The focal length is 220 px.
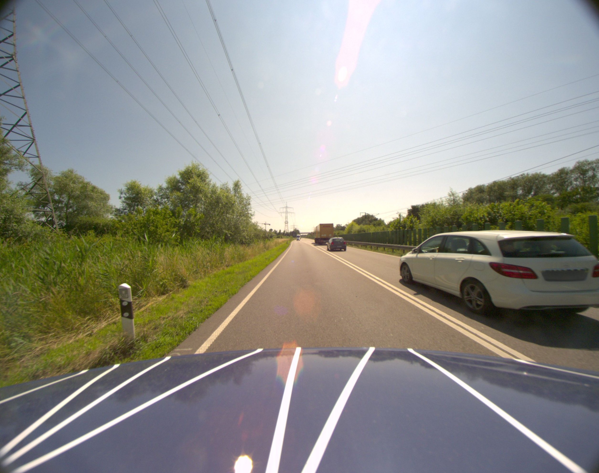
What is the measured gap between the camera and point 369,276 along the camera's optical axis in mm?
9062

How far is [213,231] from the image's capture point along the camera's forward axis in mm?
19798

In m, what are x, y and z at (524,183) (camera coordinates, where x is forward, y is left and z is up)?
(47.58, -48.91, 11.38)

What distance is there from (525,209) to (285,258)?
1418cm

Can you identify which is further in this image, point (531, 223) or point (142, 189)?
point (142, 189)

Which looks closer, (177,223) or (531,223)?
(531,223)

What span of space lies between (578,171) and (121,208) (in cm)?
6966

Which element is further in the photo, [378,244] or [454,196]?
[378,244]

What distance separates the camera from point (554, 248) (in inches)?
116

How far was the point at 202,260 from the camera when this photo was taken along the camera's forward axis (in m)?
9.50

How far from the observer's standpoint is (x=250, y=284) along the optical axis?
25.9 feet

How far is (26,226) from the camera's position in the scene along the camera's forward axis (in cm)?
1503

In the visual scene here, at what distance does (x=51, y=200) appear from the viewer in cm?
2963

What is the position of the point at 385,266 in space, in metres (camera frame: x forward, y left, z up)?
(11.27, -4.42, -1.58)

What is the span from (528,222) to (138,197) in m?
22.0

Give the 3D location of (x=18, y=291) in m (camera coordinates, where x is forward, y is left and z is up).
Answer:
(3.60, 4.71, -0.91)

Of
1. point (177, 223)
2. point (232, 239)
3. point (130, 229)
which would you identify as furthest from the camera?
point (232, 239)

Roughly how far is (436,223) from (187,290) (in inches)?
706

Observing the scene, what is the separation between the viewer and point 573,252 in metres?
2.74

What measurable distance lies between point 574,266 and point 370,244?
22.0 m

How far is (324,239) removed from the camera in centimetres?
3930

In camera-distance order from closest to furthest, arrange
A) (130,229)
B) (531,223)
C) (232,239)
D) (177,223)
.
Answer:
(531,223) < (130,229) < (177,223) < (232,239)

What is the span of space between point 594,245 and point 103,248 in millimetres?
12376
